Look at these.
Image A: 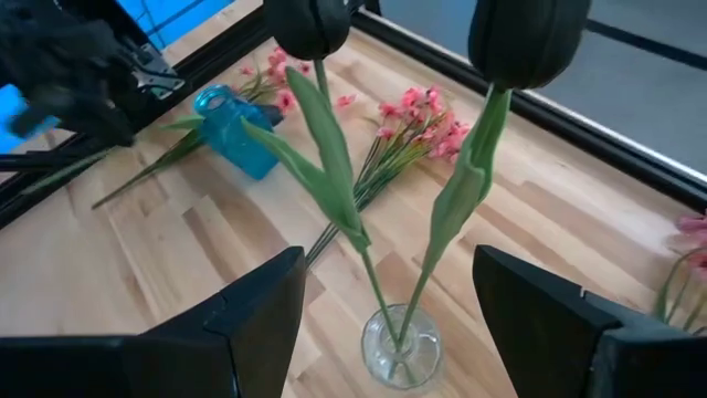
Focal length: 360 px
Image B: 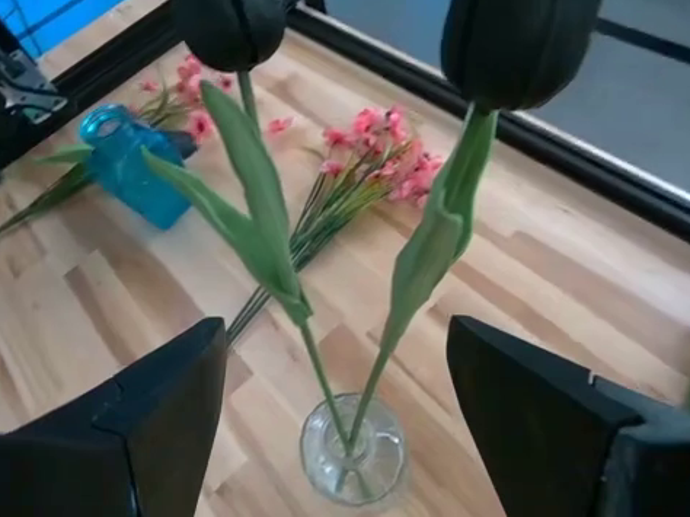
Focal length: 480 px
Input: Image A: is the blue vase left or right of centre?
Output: Left.
